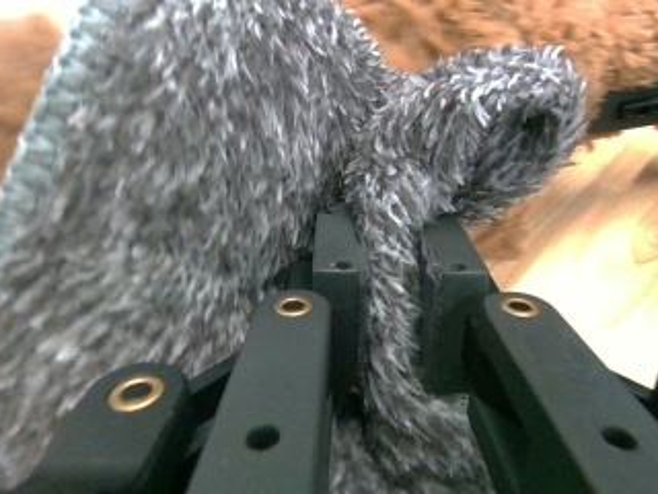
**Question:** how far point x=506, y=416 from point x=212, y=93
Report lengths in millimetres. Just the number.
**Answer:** 83

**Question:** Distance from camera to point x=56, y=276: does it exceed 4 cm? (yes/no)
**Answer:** yes

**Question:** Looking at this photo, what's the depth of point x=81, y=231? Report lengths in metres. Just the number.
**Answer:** 0.088

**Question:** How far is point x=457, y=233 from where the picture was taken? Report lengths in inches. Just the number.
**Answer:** 3.7

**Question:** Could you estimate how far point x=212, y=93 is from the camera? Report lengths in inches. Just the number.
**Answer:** 3.7

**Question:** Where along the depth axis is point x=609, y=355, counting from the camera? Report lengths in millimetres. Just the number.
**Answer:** 194

